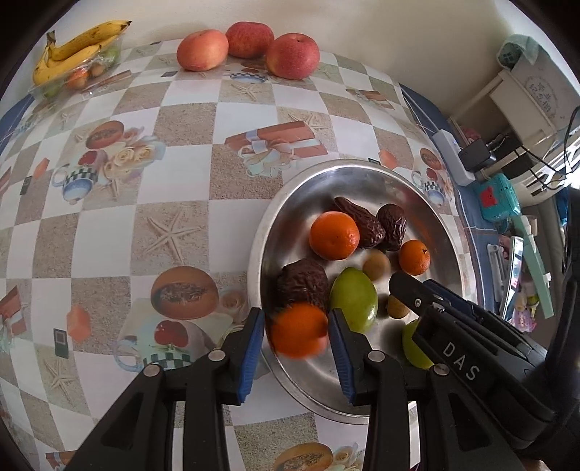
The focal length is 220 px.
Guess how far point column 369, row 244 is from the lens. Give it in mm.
189
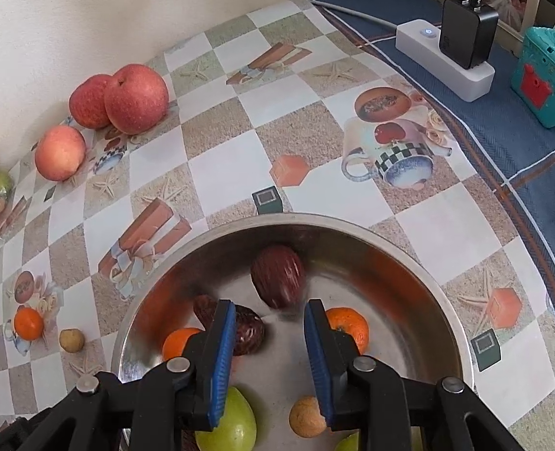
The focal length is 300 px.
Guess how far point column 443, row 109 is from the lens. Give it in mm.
230
